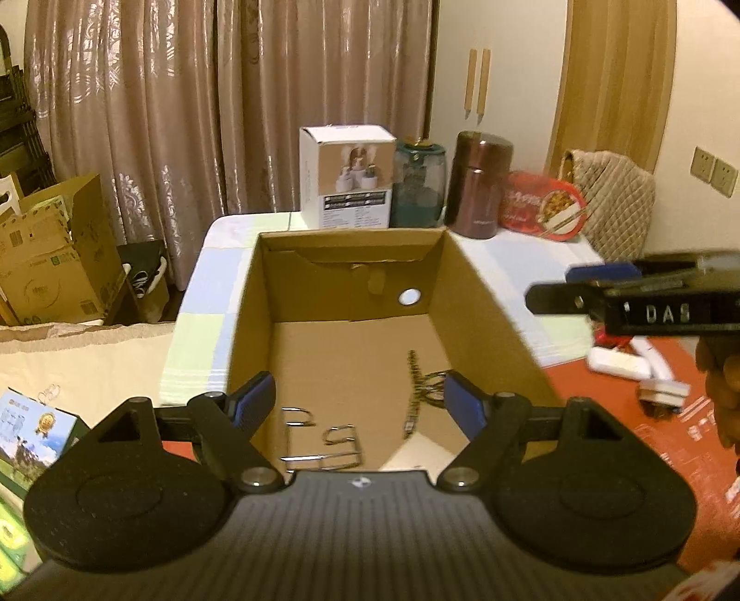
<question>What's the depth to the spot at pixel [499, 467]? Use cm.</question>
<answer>~6.3 cm</answer>
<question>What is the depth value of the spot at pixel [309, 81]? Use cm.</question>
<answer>~121.1 cm</answer>
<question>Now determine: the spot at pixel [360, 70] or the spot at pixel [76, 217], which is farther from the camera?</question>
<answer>the spot at pixel [360, 70]</answer>
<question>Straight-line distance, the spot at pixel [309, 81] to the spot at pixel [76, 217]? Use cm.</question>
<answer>~101.6 cm</answer>
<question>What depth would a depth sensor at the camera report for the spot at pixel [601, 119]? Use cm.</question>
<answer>~64.6 cm</answer>
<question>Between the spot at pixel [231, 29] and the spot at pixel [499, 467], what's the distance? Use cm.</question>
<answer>~144.8 cm</answer>
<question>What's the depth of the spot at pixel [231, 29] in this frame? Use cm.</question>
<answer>~94.1 cm</answer>
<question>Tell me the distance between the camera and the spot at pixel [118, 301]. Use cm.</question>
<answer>~97.6 cm</answer>
